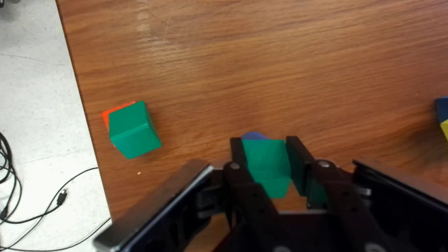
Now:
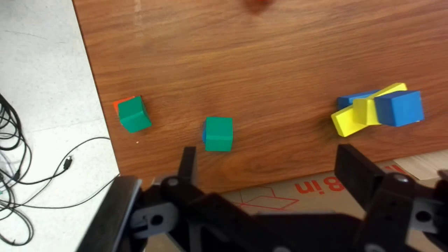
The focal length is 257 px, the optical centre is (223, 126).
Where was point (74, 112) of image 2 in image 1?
[71, 139]
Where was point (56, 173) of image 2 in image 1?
[48, 209]
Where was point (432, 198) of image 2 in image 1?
on the gripper
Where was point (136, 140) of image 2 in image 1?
[137, 169]
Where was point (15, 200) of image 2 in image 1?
[1, 242]
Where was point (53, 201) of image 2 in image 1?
[43, 243]
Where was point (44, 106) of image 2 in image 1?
[38, 134]
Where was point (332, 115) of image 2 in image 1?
[442, 122]
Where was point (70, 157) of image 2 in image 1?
[64, 191]
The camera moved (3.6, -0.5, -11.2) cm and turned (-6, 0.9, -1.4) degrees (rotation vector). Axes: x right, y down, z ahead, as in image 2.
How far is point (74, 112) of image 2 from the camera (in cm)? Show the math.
Same point in image 1: (71, 139)
Lens distortion: small
With the camera's turn undone = (71, 139) rotated by (6, -0.9, 1.4) degrees = (65, 108)
Disparity in x = 65 − 74 = -9 px, too small to triangulate
Depth by eye ≈ 101.2 cm
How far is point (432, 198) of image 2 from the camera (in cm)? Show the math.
Same point in image 1: it moves with the camera, so can't triangulate
Depth by eye ≈ 11.2 cm
